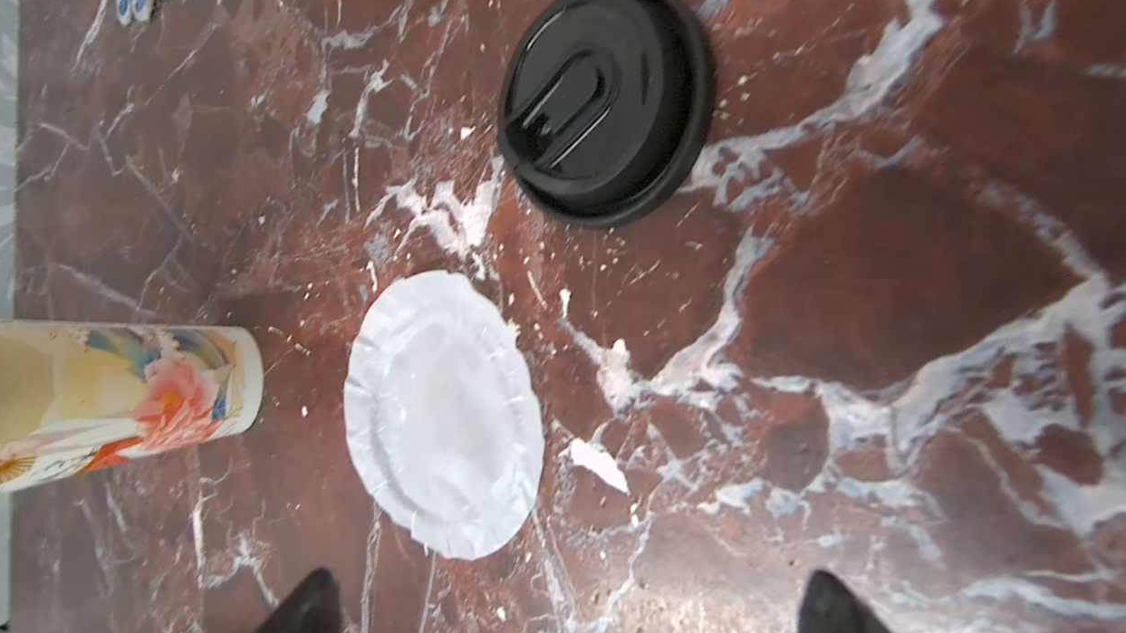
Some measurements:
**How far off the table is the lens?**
It's 20.1 cm up.

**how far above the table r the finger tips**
The tips are 12.0 cm up.

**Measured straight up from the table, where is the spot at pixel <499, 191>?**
It's 0.0 cm up.

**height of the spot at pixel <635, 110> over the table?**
Its height is 1.8 cm.

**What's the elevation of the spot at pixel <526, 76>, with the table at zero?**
It's 1.7 cm up.

